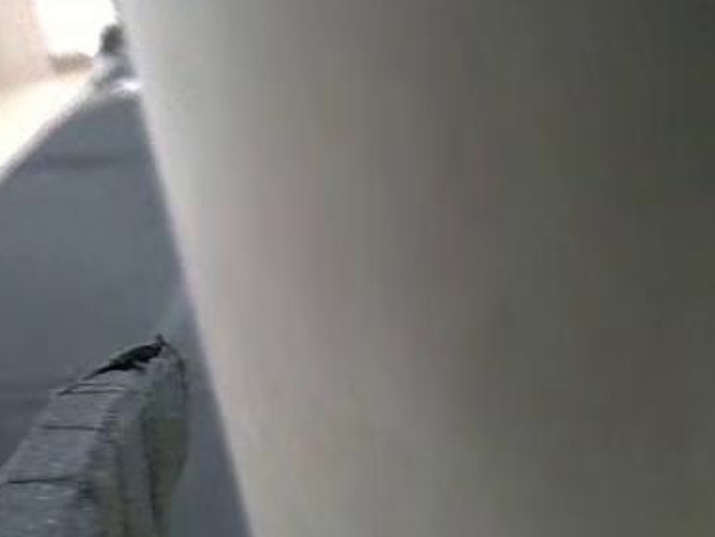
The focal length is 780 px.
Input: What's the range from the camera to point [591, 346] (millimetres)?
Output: The estimated depth of point [591, 346] from the camera is 48 millimetres.
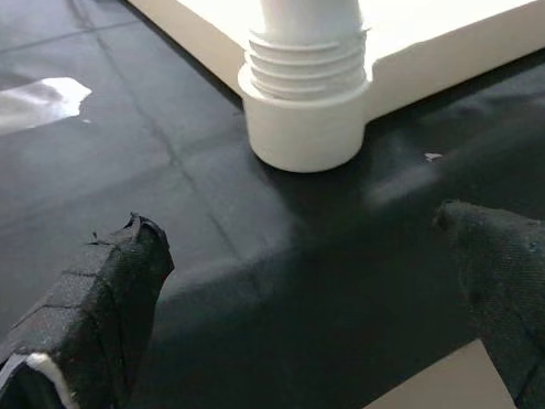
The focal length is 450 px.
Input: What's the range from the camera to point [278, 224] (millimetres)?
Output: The estimated depth of point [278, 224] from the camera is 176 millimetres.
